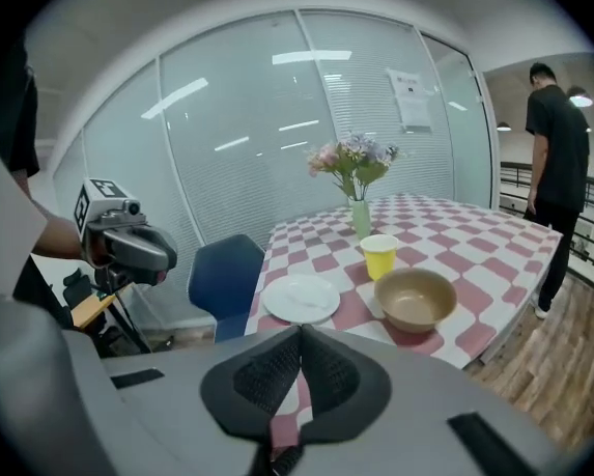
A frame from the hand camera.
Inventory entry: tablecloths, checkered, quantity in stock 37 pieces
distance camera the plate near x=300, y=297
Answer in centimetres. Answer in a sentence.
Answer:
From the lens, the plate near x=300, y=297 is about 31.8 centimeters away.
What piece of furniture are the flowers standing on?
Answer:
a table with a checkered cloth
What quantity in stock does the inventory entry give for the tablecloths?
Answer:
37 pieces
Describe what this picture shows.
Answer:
A gripper faces a table with a pink and white checkered cloth holding a plate, a bowl, a yellow cup and a vase of flowers, with a blue chair beside it, glass partitions behind and a person in dark clothes standing at the right.
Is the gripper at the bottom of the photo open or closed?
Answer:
closed, or nearly so
